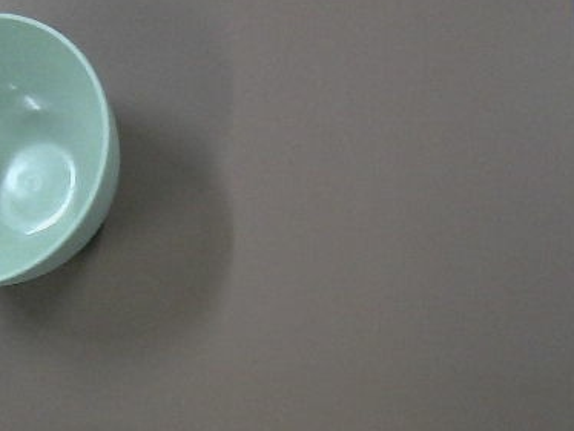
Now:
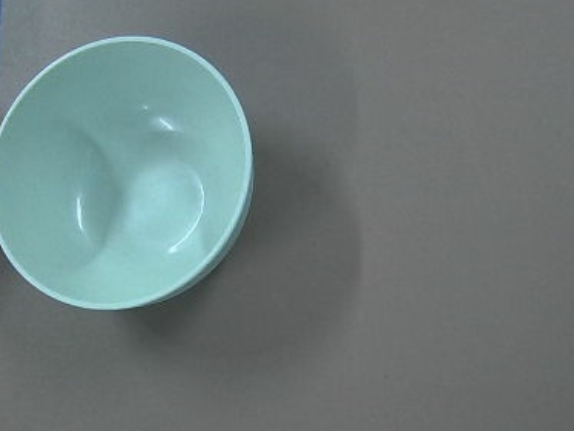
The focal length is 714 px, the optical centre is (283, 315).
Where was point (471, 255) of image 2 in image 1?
[343, 239]
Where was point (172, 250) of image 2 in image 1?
[40, 229]
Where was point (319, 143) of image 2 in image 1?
[198, 125]
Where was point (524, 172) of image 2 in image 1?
[396, 157]
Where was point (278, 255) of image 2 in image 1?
[154, 237]
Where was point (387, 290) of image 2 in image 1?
[260, 274]
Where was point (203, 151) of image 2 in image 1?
[79, 130]
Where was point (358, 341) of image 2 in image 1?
[230, 324]
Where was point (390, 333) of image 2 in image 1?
[261, 317]
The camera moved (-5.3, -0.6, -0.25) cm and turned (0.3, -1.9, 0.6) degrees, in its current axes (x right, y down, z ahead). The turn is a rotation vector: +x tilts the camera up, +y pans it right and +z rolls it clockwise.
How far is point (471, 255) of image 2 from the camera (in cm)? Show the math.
Same point in image 1: (343, 239)
Lens distortion: small
Corrected for the turn = (343, 239) rotated by (-0.3, 1.9, -0.6) degrees = (366, 242)
Disparity in x = 366 − 471 = -105 px
Pixels from centre = 366 − 283 = 83 px
Depth = (focal length × move right − pixels from centre × move ahead) / disparity = (714 × (-5.3) − 83 × (-0.25)) / (-105) = (-3784.2 − (-20.75)) / (-105) = -3763.45 / (-105) = 35.8 cm
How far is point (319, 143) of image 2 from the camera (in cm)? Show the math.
Same point in image 1: (198, 125)
Lens distortion: small
Corrected for the turn = (198, 125) rotated by (-0.3, 1.9, -0.6) degrees = (220, 130)
Disparity in x = 220 − 319 = -99 px
Pixels from centre = 220 − 283 = -63 px
Depth = (focal length × move right − pixels from centre × move ahead) / disparity = (714 × (-5.3) − (-63) × (-0.25)) / (-99) = (-3784.2 − 15.75) / (-99) = -3799.95 / (-99) = 38.4 cm
